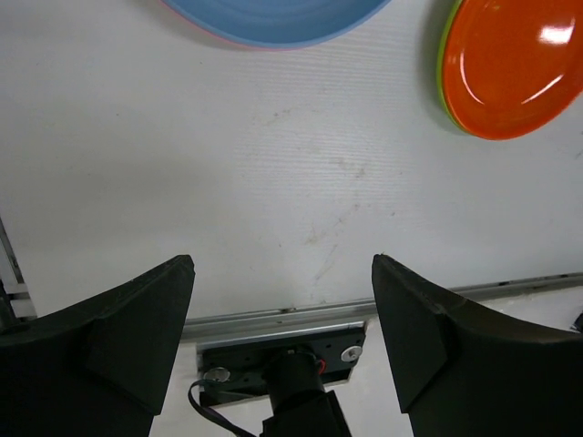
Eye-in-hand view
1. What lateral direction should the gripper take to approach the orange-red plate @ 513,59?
Right
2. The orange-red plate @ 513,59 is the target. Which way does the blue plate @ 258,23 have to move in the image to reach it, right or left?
Right
